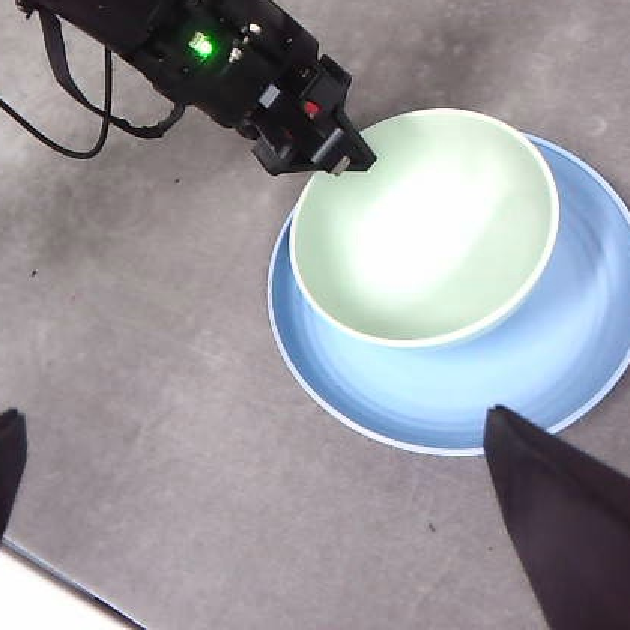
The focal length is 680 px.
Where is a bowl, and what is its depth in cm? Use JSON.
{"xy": [423, 227], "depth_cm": 39.9}
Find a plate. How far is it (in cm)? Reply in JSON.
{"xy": [582, 343], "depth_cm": 35.4}
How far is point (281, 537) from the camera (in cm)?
35.7
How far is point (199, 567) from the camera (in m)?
0.362
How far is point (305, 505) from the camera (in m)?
0.361
